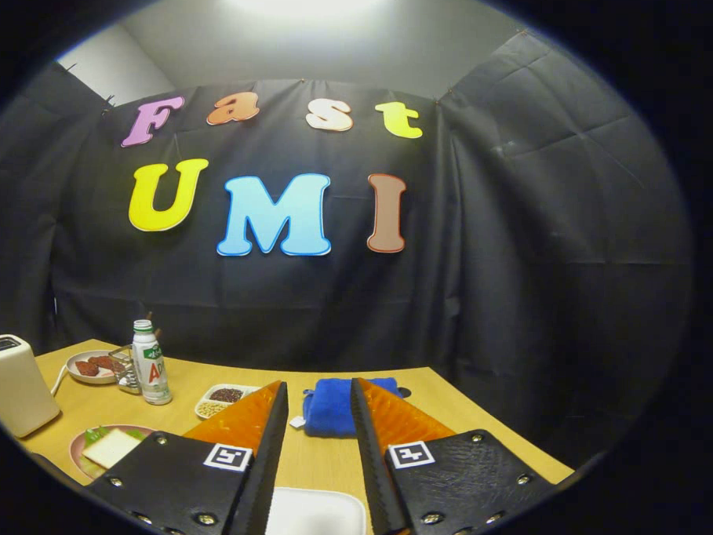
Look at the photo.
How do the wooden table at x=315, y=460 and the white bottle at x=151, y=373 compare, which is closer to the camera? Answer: the wooden table
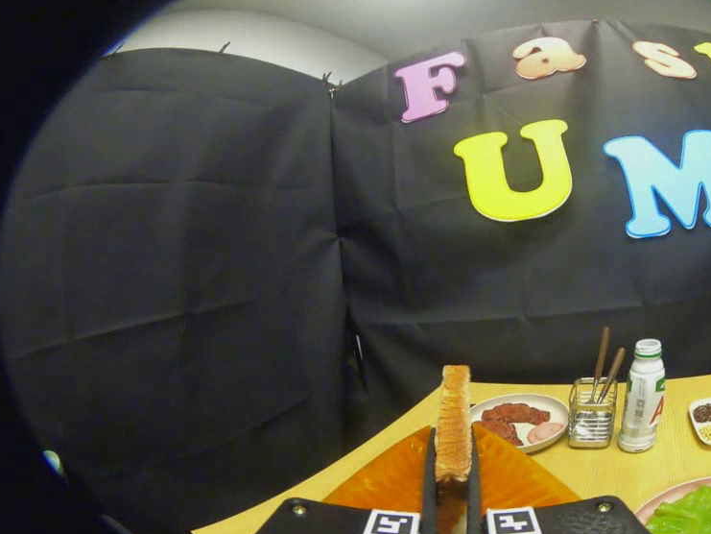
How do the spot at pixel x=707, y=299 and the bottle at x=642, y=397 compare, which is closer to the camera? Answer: the bottle at x=642, y=397
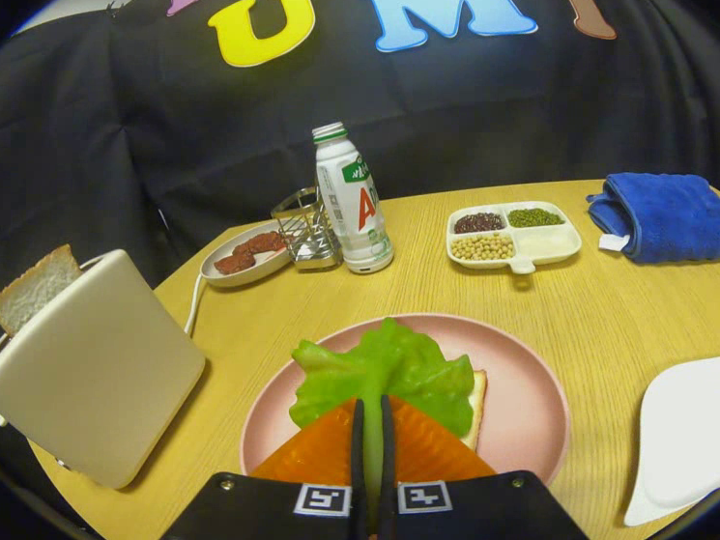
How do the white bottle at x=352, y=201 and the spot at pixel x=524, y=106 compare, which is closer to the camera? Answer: the white bottle at x=352, y=201
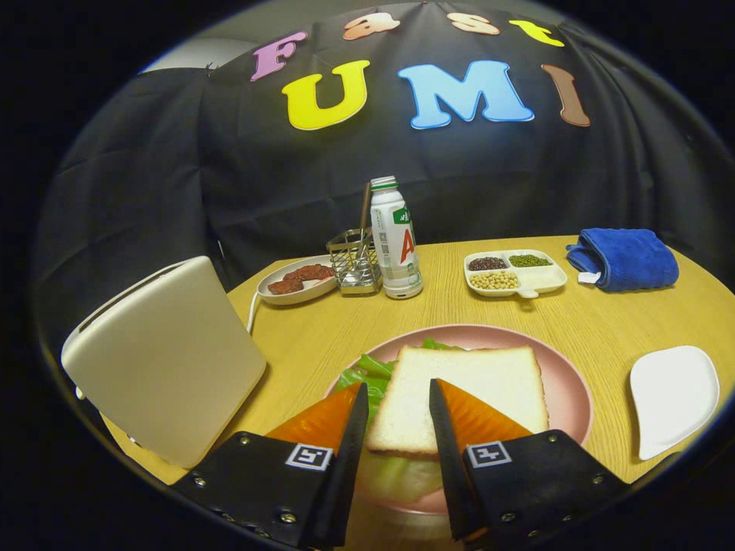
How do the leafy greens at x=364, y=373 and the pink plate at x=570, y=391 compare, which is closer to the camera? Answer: the pink plate
